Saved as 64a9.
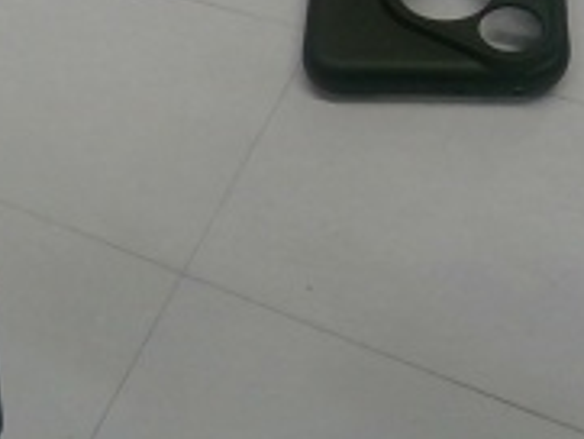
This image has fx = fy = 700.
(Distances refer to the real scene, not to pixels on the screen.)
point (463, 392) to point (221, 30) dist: 140 mm.
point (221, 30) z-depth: 237 mm.
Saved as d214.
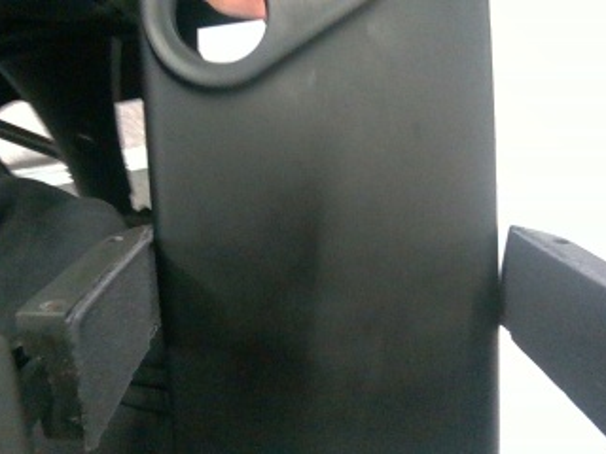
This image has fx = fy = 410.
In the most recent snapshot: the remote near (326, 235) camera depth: 81 mm.
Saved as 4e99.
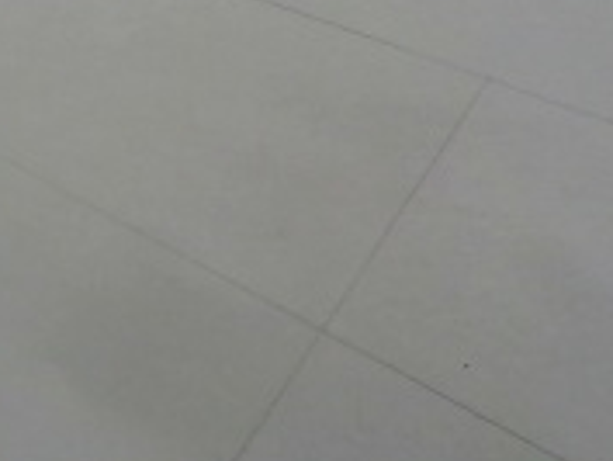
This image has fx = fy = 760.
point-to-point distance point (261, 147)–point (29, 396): 95 mm.
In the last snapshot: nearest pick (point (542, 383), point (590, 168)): Point (542, 383).
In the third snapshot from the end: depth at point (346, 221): 198 mm.
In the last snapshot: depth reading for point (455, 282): 194 mm.
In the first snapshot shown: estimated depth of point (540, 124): 206 mm.
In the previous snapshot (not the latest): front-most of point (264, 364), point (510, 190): Point (264, 364).
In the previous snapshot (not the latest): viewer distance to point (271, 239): 81 mm.
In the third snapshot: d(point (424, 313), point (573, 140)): 66 mm.
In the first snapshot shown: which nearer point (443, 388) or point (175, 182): Point (443, 388).
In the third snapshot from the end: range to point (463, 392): 172 mm.
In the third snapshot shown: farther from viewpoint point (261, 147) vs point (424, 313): Point (261, 147).
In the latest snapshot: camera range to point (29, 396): 188 mm.
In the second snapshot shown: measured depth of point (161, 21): 93 mm.
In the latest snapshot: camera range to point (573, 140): 212 mm.
